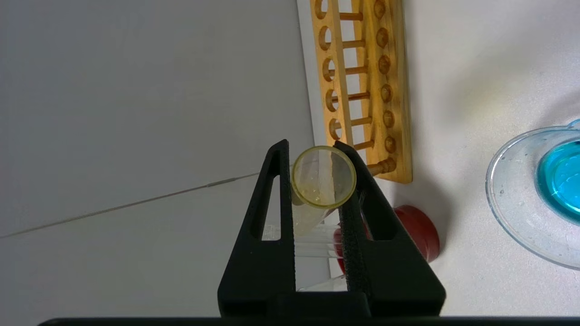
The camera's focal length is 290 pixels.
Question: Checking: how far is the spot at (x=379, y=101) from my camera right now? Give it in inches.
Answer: Approx. 13.1 inches

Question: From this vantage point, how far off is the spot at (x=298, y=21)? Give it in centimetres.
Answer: Approx. 47.7 centimetres

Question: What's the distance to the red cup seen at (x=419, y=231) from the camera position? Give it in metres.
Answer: Approx. 0.307 metres

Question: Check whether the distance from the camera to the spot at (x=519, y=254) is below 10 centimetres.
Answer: No

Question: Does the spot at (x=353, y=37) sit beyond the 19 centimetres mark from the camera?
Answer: Yes

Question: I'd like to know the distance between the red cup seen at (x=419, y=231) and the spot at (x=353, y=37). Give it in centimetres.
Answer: Approx. 24.5 centimetres

